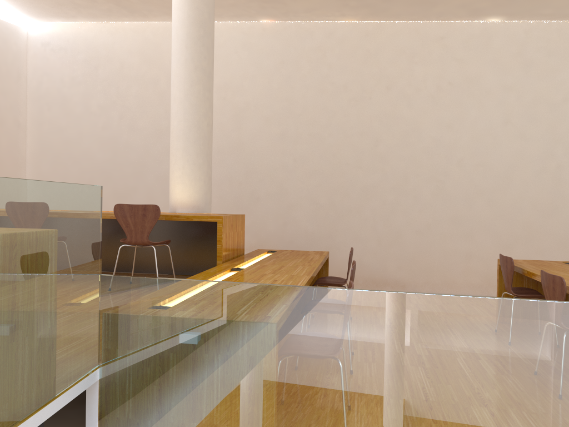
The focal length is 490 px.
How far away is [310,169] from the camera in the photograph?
253 inches

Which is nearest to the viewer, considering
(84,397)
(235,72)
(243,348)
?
(243,348)

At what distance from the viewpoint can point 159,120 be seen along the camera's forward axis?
22.1 ft

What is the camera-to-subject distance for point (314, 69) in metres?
6.39

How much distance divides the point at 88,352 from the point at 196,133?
317 cm

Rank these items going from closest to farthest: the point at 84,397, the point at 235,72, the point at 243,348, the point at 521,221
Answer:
1. the point at 243,348
2. the point at 84,397
3. the point at 521,221
4. the point at 235,72

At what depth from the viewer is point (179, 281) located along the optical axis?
2.00 metres

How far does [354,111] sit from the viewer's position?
249 inches

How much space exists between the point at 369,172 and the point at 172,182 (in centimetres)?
261

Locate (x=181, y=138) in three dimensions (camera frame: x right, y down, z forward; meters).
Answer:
(-1.02, -0.74, 4.86)

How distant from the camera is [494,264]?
608 centimetres

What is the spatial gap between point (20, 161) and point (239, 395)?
6282 mm

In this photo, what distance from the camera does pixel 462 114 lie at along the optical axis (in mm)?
6113

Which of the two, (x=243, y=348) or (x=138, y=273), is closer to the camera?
(x=243, y=348)

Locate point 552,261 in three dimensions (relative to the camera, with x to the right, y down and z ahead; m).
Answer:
(2.49, 0.45, 4.58)

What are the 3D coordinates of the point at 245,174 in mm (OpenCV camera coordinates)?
(-514, -514, 6554)

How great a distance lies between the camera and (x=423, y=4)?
5725 mm

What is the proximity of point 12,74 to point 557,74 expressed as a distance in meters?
7.06

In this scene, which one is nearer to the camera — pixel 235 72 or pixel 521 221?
pixel 521 221

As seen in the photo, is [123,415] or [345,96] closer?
[123,415]

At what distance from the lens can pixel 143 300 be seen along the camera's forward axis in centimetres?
204

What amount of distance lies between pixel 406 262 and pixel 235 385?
463 centimetres

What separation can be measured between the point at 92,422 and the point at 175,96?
3475 mm
